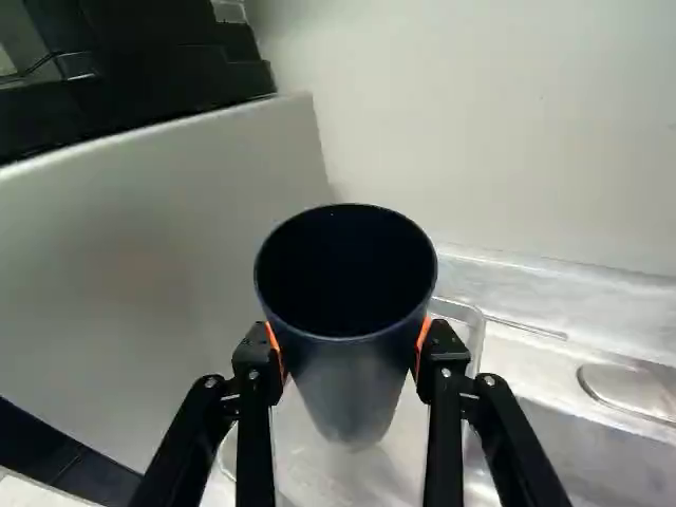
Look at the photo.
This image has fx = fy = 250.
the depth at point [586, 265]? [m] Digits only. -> 0.325
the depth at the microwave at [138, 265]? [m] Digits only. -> 0.175
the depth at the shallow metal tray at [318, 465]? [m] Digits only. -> 0.255
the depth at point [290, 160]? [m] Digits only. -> 0.287
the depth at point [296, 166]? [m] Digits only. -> 0.296
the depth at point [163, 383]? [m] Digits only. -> 0.205
